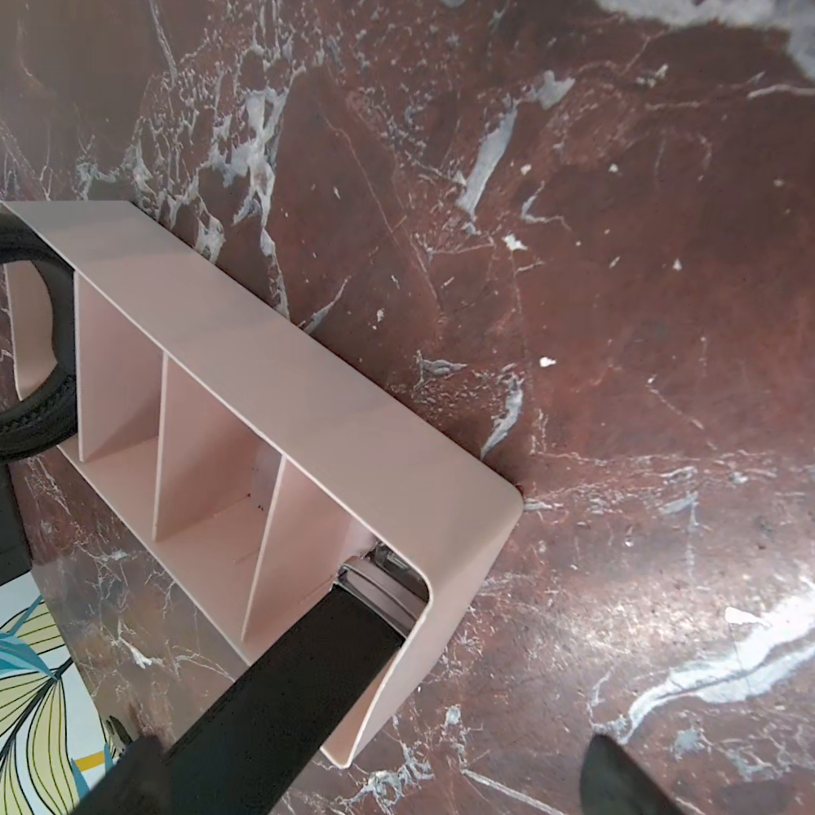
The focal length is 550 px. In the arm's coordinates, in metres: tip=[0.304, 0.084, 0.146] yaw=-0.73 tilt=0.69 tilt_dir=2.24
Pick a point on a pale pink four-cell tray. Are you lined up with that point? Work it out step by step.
Pale pink four-cell tray: pixel (318, 394)
Where the gripper would land, going straight down: (617, 492)
Error right in the picture ≈ -0.111 m
Error up in the picture ≈ 0.021 m
Picture right, in the arm's axes = (cos(yaw), sin(yaw)) = (cos(-0.73), sin(-0.73)) = (0.745, -0.667)
Picture up, in the arm's axes = (-sin(yaw), cos(yaw)) = (0.667, 0.745)
Move = error right * picture right + error up * picture up = -0.111 * (0.745, -0.667) + 0.021 * (0.667, 0.745) = (-0.069, 0.090) m
Target = tip + move = (0.304, 0.084) + (-0.069, 0.090) = (0.235, 0.174) m
Distance to move = sqrt((-0.069)^2 + 0.090^2) = 0.113 m
Lined up (within 0.02 m)? 0.113 >= 0.02, so no
